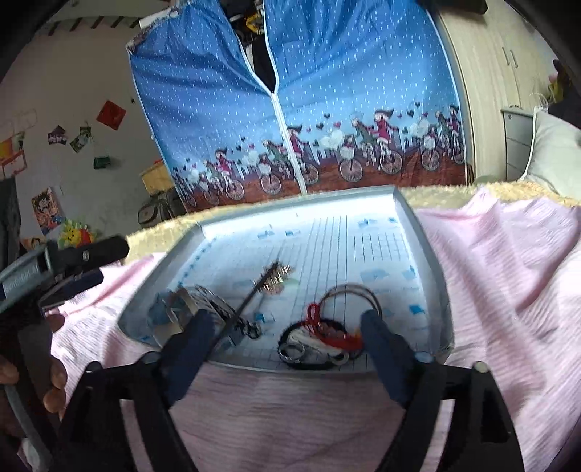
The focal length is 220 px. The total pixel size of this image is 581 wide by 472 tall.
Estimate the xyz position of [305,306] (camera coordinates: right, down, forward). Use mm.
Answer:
(17, 50, 204)

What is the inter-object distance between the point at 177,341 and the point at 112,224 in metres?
2.347

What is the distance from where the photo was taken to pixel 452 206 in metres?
0.251

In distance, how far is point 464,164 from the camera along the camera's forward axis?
708mm

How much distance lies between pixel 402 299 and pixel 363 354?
0.063m

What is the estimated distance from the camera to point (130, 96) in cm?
166.1

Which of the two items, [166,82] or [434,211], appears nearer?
[434,211]

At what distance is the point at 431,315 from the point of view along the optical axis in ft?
0.475

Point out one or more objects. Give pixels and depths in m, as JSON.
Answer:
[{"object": "hair stick", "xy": [251, 294], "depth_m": 0.209}]

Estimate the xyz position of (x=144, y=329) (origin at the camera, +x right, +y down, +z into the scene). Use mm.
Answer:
(-189, 102, 240)

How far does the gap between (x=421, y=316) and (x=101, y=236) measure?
2.367 metres

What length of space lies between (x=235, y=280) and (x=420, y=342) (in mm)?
211

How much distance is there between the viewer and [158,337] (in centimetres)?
16.7

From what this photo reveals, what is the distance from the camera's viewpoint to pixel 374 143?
74.7 centimetres

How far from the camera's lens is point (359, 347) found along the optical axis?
0.445ft

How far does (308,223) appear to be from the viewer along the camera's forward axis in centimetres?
33.1

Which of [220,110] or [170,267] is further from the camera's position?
[220,110]

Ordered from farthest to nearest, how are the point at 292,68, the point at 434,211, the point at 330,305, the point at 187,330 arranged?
1. the point at 292,68
2. the point at 434,211
3. the point at 330,305
4. the point at 187,330
